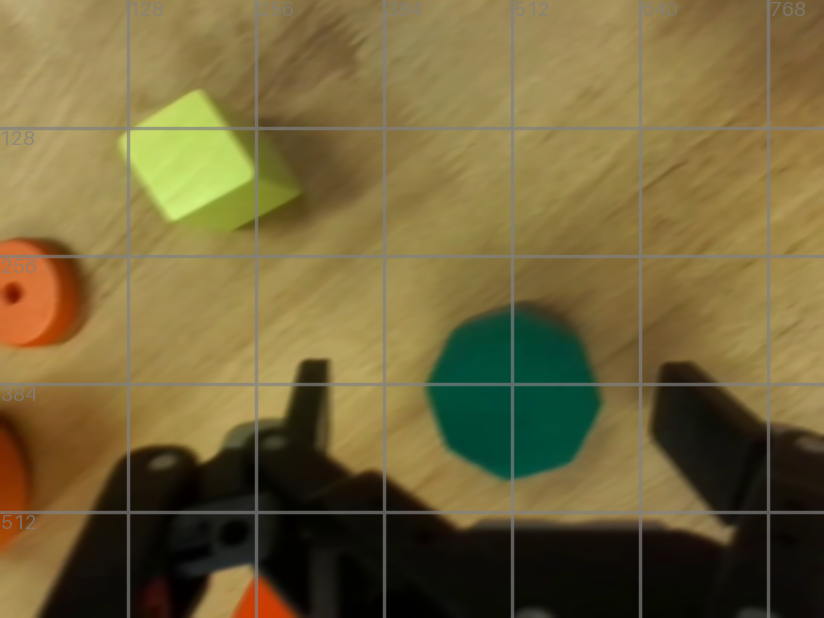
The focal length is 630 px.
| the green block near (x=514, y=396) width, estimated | 3.7 centimeters |
